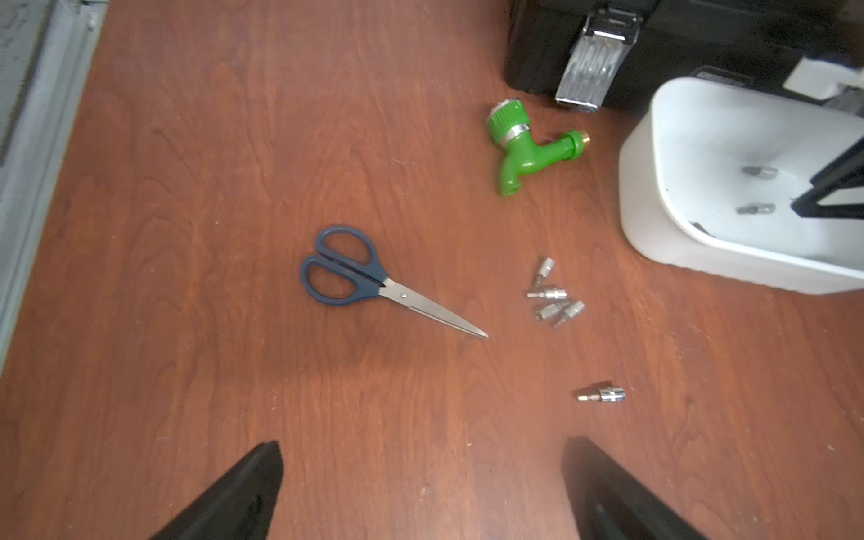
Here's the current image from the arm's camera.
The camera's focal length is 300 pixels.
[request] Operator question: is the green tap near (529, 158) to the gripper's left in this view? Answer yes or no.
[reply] No.
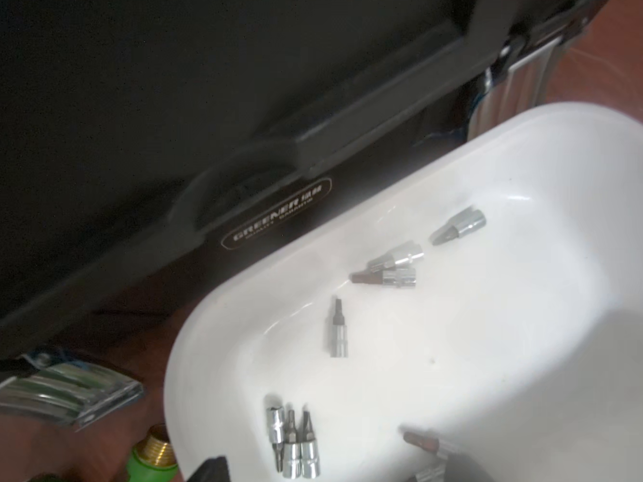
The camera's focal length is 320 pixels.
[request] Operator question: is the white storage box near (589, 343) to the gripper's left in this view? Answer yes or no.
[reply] No.
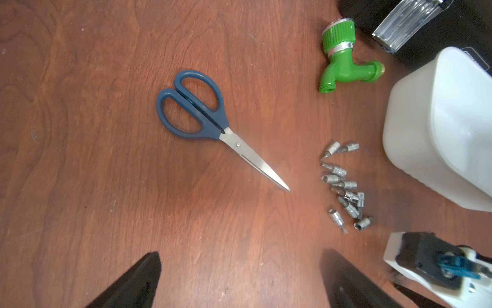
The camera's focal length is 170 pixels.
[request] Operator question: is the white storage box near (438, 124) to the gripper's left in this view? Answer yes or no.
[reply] No.
